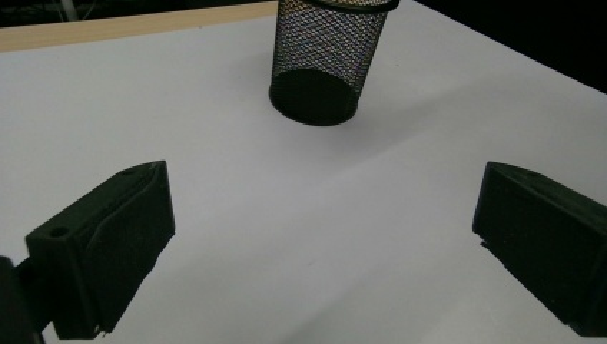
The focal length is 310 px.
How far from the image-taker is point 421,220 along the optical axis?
21.5 centimetres

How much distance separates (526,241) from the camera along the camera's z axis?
2.83 inches

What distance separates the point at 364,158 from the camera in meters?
0.248

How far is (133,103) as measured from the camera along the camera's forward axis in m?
0.251

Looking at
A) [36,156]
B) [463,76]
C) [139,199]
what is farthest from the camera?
[463,76]

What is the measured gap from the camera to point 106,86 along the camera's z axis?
260 mm

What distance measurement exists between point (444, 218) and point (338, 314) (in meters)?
0.107

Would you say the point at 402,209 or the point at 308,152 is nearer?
the point at 402,209

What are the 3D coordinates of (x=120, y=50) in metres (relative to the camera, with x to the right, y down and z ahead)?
(-0.178, -0.118, 0.301)

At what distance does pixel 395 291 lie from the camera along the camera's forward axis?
177 mm

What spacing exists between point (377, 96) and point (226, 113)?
0.151 meters

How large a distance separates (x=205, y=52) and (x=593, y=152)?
40.4 cm

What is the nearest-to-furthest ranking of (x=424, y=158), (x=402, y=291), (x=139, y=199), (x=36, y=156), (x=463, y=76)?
(x=139, y=199), (x=402, y=291), (x=36, y=156), (x=424, y=158), (x=463, y=76)

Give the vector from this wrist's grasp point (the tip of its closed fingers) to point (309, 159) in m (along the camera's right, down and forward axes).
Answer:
(-0.005, -0.011, 0.126)

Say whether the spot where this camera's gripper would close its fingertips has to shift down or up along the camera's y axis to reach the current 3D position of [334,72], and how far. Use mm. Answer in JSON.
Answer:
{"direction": "up", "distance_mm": 76}

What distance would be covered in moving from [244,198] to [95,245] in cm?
14.4

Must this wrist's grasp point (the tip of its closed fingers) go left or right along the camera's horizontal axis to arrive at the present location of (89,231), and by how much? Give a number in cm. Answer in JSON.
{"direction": "left", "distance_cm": 5.1}

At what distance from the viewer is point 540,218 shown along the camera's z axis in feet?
0.225

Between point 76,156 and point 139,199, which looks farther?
point 76,156

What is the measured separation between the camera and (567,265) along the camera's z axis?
0.207 feet

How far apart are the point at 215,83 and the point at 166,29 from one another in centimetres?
15.7

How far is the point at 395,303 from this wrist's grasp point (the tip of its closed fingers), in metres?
0.102

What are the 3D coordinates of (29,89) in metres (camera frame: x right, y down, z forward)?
(-0.216, -0.065, 0.243)

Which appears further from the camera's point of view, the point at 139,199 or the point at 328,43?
the point at 328,43

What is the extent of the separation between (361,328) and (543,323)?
109mm

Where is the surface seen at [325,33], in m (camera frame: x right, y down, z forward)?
(0.015, -0.094, 0.210)

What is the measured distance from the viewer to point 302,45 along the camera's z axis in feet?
0.729
